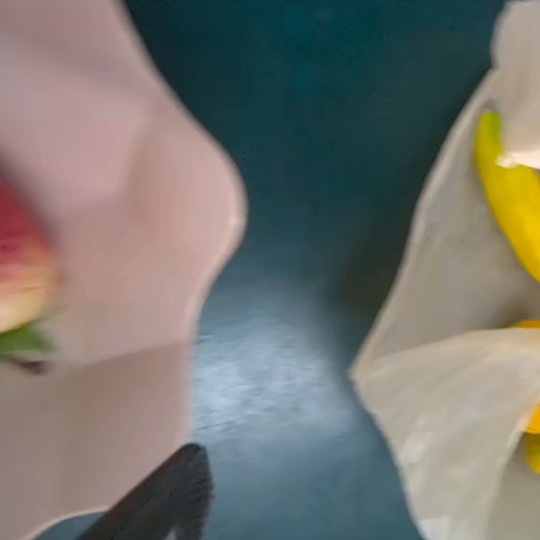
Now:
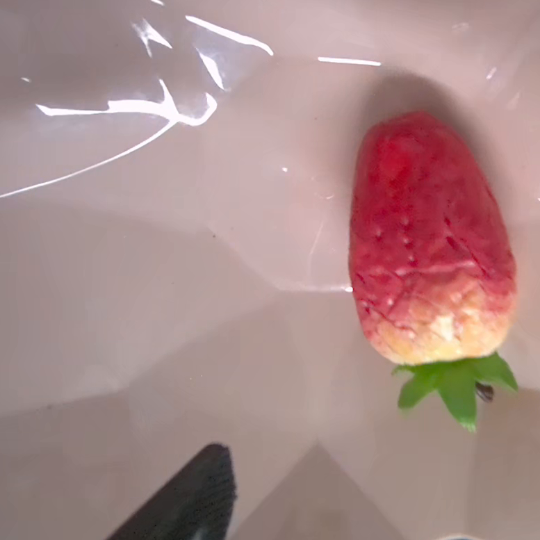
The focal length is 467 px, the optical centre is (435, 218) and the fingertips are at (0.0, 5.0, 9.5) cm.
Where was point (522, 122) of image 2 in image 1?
[24, 124]
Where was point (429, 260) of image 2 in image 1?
out of view
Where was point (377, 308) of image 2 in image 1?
out of view
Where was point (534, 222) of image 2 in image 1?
[77, 208]
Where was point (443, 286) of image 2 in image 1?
out of view
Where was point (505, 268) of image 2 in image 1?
out of view
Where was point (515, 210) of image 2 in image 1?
[56, 202]
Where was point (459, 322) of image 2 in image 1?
out of view
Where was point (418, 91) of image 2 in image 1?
out of view
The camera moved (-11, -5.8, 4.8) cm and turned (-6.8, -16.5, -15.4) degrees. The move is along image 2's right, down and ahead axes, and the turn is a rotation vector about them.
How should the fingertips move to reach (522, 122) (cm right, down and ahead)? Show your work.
In image 1: (24, 124)
Lens distortion: small
Corrected for the turn = (24, 124) rotated by (6.8, 16.5, 15.4) degrees = (246, 10)
Parallax in x = 246 - 522 = -276 px
Pixels from centre = 246 - 435 = -189 px
Depth = (focal length * move right - pixels from centre * move ahead) / parallax = (467 * (-11) - (-189) * 4.8) / (-276) = (-5137 - (-907.2)) / (-276) = -4229.8 / (-276) = 15.3 cm
Right of the camera ~ 2.8 cm
Down from the camera ~ -2.9 cm
Offset = (right, down, depth) - fingertips = (2.8, -2.9, 15.3) - (0.0, 5.0, 9.5) = (2.8, -7.9, 5.8) cm
Would closing now pinch that exact spot? no
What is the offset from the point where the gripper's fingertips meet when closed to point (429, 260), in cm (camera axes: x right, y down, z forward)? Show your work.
In image 1: out of view, so can't triangulate
Estimated depth ~ 13.0 cm
Right of the camera = (x - centre x) * depth / focal length = (429 - 435) * 13.0 / 467 = -0.2 cm
Down from the camera = (y - centre y) * depth / focal length = (260 - 218) * 13.0 / 467 = 1.2 cm
Offset = (right, down, depth) - fingertips = (-0.2, 1.2, 13.0) - (0.0, 5.0, 9.5) = (-0.2, -3.8, 3.5) cm
Would closing now pinch that exact spot? no
